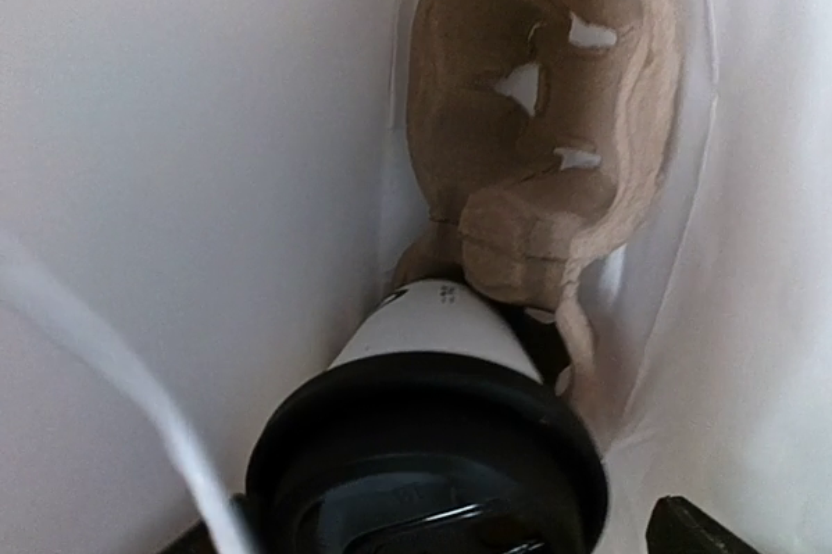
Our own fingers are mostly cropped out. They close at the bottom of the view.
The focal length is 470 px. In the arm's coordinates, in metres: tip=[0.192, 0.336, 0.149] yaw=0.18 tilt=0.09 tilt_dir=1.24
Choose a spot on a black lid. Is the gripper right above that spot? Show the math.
Black lid: at (427, 485)
Spot straight below the gripper: (459, 536)
Gap right in the picture: about -0.006 m
Gap up in the picture: about 0.018 m
Picture right, in the arm's axes = (cos(yaw), sin(yaw)) = (cos(0.18), sin(0.18)) = (0.984, 0.179)
Picture up, in the arm's axes = (-sin(yaw), cos(yaw)) = (-0.179, 0.984)
Move = gap right * picture right + gap up * picture up = -0.006 * (0.984, 0.179) + 0.018 * (-0.179, 0.984) = (-0.009, 0.017) m
Target = tip + move = (0.192, 0.336) + (-0.009, 0.017) = (0.183, 0.353) m
Length of the move = sqrt((-0.009)^2 + 0.017^2) = 0.019 m
Lined up (within 0.02 m)? 0.019 < 0.02, so yes
